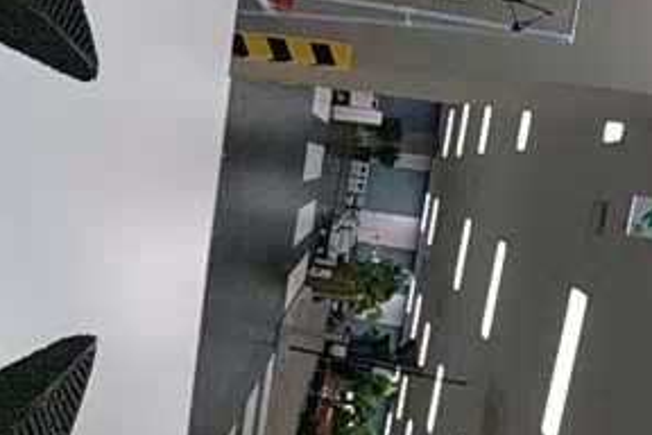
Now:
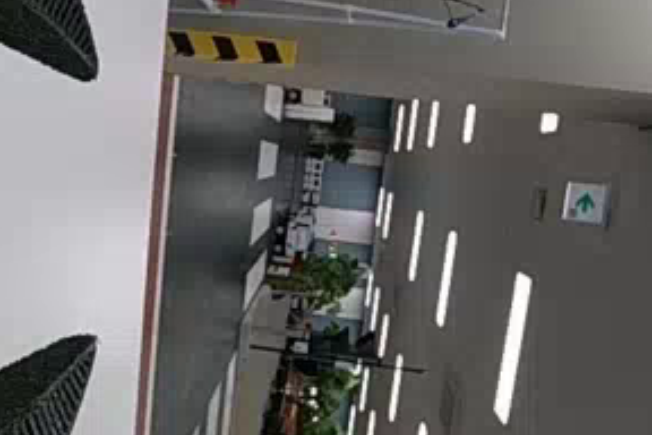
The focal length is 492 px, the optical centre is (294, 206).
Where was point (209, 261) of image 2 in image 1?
[252, 261]
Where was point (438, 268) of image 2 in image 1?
[484, 279]
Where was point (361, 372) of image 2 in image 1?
[399, 380]
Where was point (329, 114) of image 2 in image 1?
[376, 116]
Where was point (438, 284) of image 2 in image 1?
[484, 295]
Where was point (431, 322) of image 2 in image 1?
[475, 334]
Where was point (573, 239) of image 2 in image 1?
[638, 257]
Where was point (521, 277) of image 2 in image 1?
[576, 294]
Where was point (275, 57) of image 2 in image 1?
[329, 60]
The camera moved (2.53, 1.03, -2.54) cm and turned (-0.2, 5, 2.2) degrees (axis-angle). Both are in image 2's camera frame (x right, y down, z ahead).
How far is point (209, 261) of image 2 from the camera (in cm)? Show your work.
Same point in image 1: (252, 261)
Lens distortion: small
With the camera's turn undone = (252, 261) rotated by (0.2, -5, -2.2) degrees = (210, 262)
Disparity in x = 210 - 209 = 1 px, too small to triangulate
Estimated depth: about 456.6 cm
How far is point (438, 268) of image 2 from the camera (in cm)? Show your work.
Same point in image 1: (484, 279)
Lens distortion: small
With the camera's turn undone = (484, 279) rotated by (0.2, -5, -2.2) degrees = (439, 269)
Disparity in x = 439 - 438 = 1 px, too small to triangulate
Estimated depth: about 698.8 cm
